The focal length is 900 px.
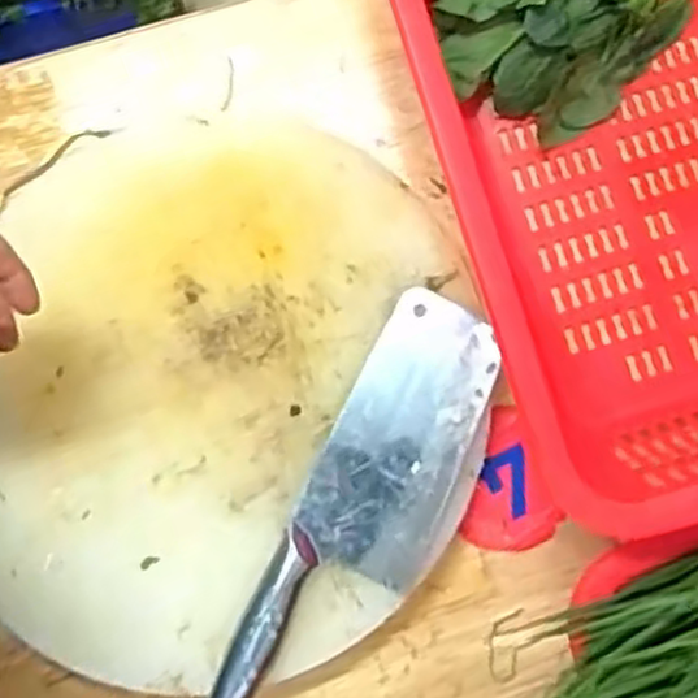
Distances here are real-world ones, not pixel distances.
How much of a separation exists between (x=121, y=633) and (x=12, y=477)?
0.395 feet

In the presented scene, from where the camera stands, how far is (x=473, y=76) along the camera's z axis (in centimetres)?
62.8

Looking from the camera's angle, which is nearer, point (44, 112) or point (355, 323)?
point (355, 323)

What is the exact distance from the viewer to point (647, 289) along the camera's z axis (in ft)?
2.112

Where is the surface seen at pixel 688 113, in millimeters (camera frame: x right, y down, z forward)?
(259, -178, 646)

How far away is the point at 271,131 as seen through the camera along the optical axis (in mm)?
628

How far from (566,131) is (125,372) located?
1.162ft

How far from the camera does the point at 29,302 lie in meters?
0.527

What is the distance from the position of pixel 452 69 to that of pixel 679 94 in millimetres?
178

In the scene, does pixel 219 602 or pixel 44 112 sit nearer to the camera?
pixel 219 602

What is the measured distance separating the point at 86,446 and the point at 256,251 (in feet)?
0.542

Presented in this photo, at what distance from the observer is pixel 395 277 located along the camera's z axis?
0.613 m

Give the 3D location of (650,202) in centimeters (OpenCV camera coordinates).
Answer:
(22.5, -10.9, 64.5)

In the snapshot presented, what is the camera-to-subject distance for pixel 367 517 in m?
0.606

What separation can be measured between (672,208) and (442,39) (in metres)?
0.212

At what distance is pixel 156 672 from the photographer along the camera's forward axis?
620 millimetres

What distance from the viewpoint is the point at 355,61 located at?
0.670 meters

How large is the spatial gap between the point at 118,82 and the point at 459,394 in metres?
0.351

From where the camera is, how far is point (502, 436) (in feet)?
2.139

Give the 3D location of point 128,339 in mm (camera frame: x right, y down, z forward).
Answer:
(-146, -11, 629)
